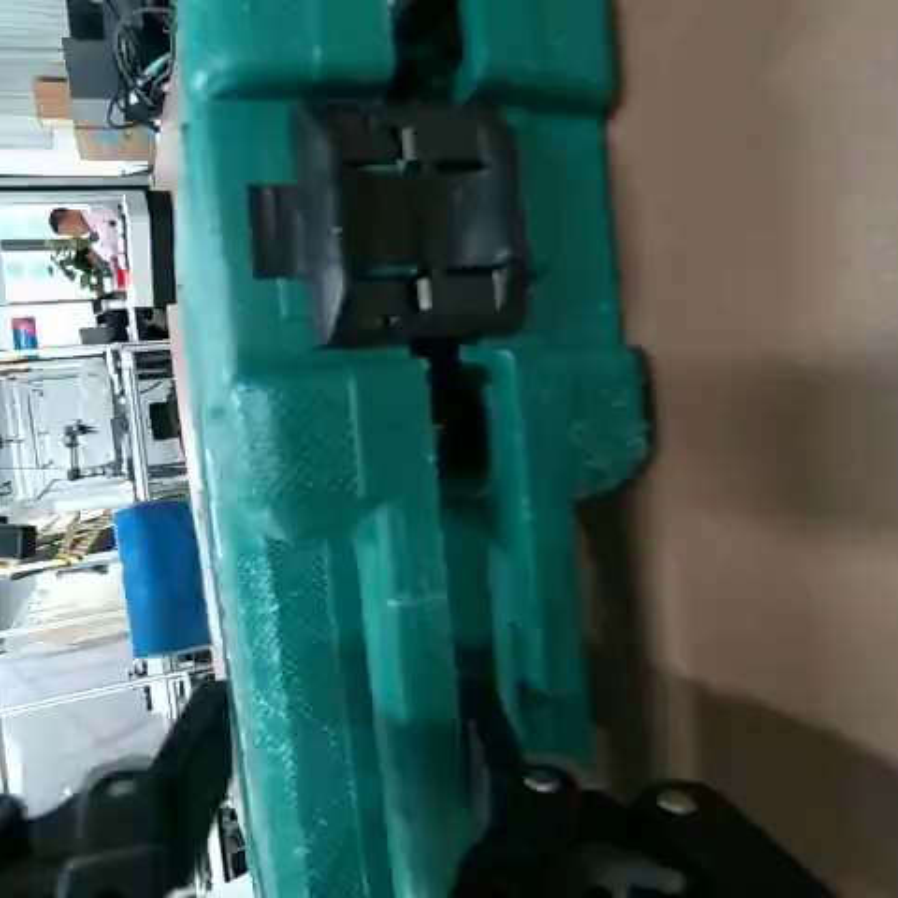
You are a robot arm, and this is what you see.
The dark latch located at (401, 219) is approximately 51 millimetres in width.
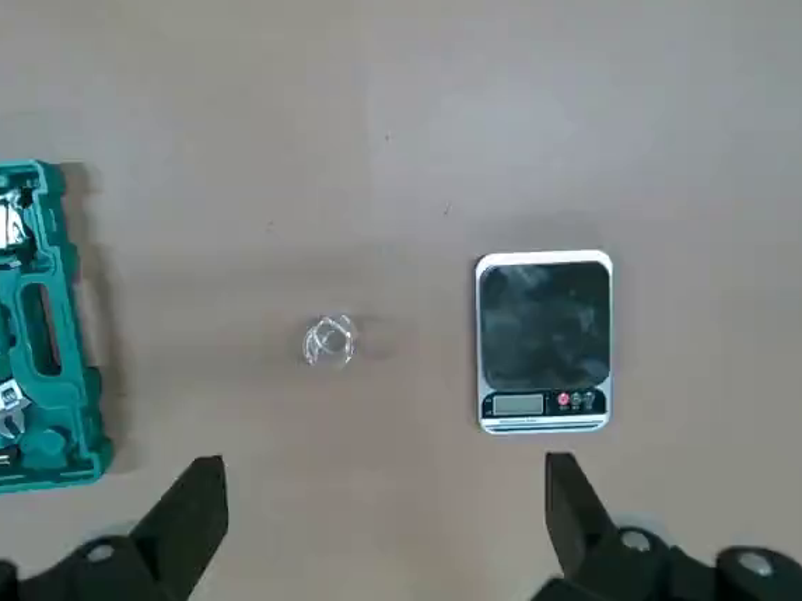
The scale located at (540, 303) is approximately 143 millimetres in width.
